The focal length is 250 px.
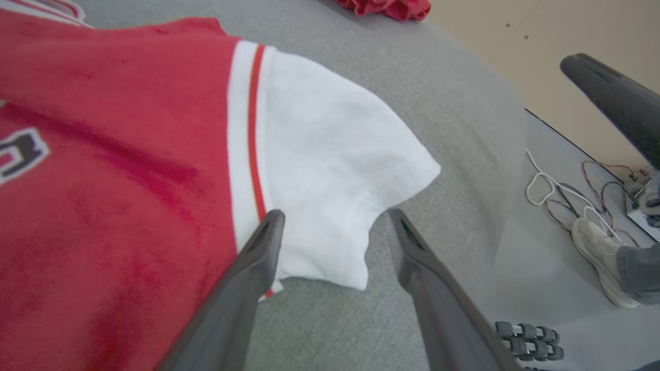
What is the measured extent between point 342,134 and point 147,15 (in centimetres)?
18.0

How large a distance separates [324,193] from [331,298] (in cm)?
5.2

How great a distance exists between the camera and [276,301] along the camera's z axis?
119 mm

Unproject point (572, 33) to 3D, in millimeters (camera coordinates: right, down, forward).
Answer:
(828, -492, 814)

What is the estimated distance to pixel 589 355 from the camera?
0.572m

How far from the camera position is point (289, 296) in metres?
0.122

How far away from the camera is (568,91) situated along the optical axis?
37.41 inches

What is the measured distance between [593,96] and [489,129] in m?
0.134

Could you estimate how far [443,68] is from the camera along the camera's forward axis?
30.5cm

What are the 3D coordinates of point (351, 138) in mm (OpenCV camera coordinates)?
(12, -20, 126)

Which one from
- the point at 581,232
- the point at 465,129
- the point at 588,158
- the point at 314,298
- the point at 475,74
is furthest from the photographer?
the point at 588,158

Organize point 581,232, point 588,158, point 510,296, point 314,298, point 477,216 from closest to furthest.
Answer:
1. point 314,298
2. point 477,216
3. point 510,296
4. point 581,232
5. point 588,158

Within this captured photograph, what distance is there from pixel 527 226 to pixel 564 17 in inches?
27.74

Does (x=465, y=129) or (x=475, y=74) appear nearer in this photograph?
(x=465, y=129)

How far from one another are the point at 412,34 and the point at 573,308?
80.8 cm

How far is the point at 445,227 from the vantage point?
0.177 meters

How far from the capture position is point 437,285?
6.9 centimetres

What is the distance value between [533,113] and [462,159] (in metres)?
1.169

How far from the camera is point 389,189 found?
0.427 feet

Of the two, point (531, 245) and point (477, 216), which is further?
point (531, 245)

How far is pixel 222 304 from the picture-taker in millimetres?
64

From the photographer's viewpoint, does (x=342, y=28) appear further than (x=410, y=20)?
No

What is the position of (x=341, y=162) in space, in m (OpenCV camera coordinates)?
(0.007, -0.008, 0.127)
